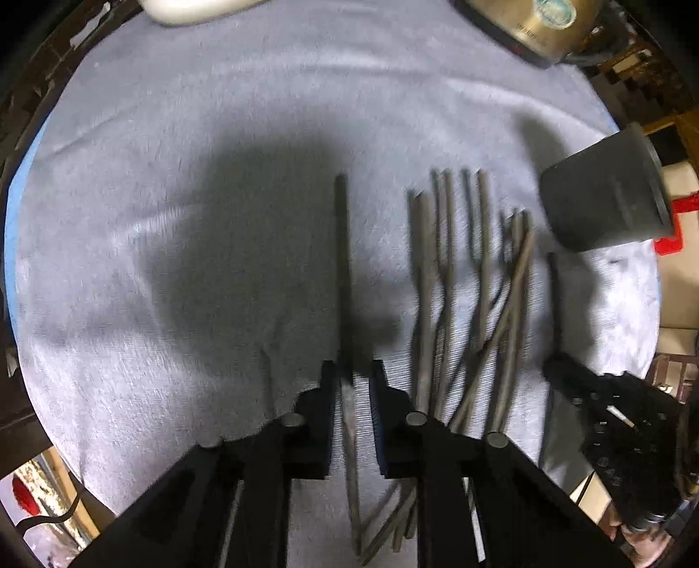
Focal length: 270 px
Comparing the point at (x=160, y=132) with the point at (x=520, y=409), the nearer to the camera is the point at (x=160, y=132).
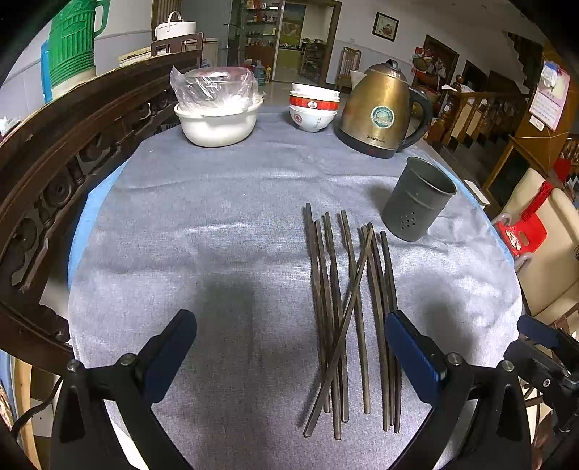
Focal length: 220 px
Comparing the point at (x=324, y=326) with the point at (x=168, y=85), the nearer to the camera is the point at (x=324, y=326).
